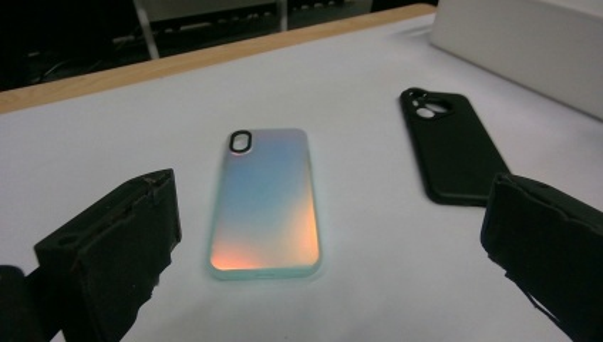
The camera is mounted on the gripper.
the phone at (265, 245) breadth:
3 in
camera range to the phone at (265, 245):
8 in
